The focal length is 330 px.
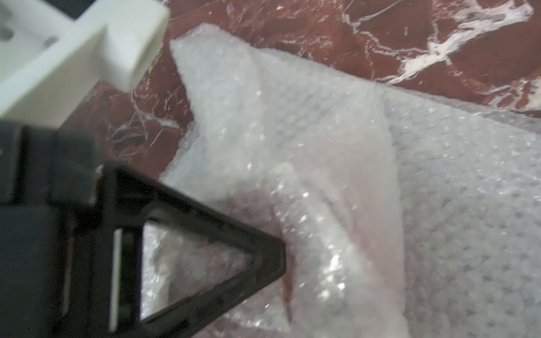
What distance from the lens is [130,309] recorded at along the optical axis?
11.0 cm

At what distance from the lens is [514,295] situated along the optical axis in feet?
0.496

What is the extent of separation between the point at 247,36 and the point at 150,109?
133 millimetres

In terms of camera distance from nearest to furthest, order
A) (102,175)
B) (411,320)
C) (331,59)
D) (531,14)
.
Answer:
(102,175) < (411,320) < (531,14) < (331,59)

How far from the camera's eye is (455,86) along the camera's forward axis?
0.215 metres

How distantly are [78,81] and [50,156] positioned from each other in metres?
0.060

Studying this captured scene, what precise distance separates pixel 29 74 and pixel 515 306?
22.8 centimetres

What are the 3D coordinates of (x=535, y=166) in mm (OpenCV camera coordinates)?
(153, -1, 166)

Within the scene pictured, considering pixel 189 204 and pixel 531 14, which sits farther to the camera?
pixel 531 14

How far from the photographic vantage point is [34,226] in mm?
84

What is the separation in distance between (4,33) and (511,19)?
279 millimetres

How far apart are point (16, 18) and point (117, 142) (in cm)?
28.3

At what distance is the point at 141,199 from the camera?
0.386 feet

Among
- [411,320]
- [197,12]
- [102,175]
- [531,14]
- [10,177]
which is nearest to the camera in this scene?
[10,177]

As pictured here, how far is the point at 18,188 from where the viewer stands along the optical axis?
8.5 cm

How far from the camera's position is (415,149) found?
210 millimetres

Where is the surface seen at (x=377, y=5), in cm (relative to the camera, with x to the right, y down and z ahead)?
(9.5, -13.4, 28.0)

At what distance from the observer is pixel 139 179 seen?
116mm

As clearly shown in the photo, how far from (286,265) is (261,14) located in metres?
0.286

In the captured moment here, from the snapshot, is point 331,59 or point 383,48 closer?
point 383,48

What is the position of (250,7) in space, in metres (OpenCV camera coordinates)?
(-0.018, -0.164, 0.373)

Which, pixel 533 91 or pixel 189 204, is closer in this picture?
pixel 189 204

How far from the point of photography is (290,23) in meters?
0.330
